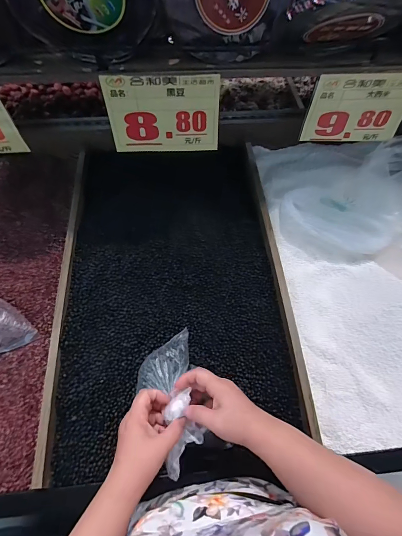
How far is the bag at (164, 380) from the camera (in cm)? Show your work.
Endpoints: (154, 349), (178, 479)
True size ≈ 19.5 cm
Size in the image = √((178 − 154)² + (479 − 349)²) = 132 px
Focal length ≈ 320 px
Depth = focal length × true size ÷ size in the image = 320 × 19.5 ÷ 132 = 47.3 cm
